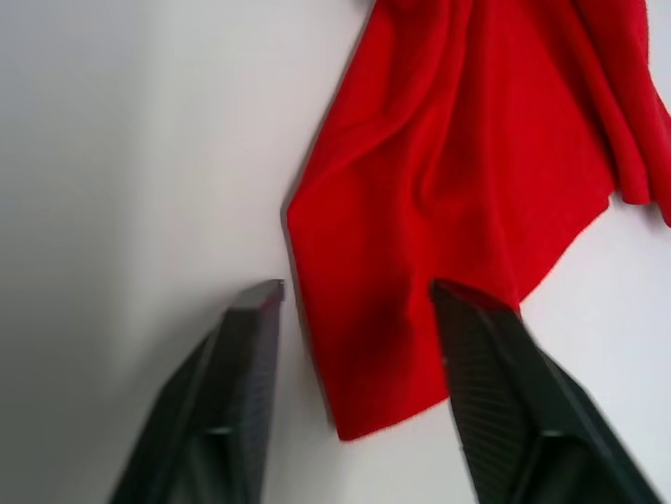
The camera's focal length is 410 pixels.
Q1. What depth does the camera see pixel (145, 334) at? I need it in inches. Digits only.
A1. 3.5

Q2. Given pixel (324, 331) and pixel (567, 84), return the one closer to the camera.
A2. pixel (324, 331)

Q3. How far away does pixel (171, 171) sit from the point where this was shot? I need it in inches. Digits only.
A3. 3.8

Q4. What is the distance between the camera and pixel (385, 253)? I need it in inches. Digits only.
A4. 4.4

Q5. From the viewpoint of this shot, is pixel (372, 116) under 10 inches away?
A5. Yes

Q6. What's the camera depth reading for pixel (334, 98)? I need it in inches. Digits only.
A6. 4.7

